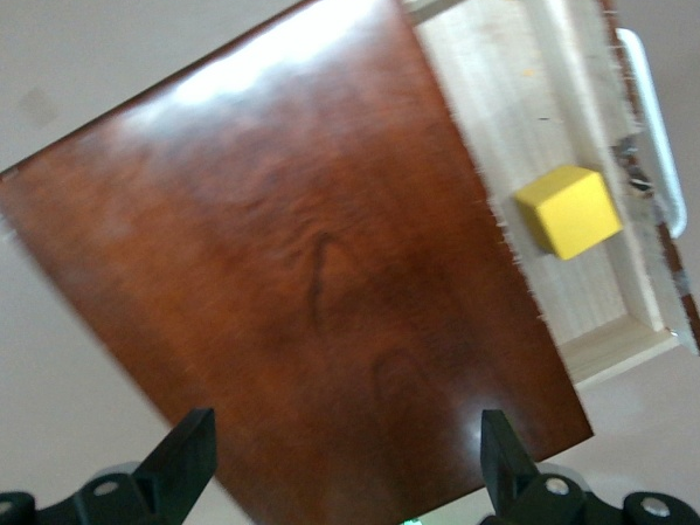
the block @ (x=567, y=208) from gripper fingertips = 0.229 m
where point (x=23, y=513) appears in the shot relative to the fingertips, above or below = below
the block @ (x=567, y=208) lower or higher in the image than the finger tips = higher
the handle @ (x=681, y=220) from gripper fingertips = 0.321 m
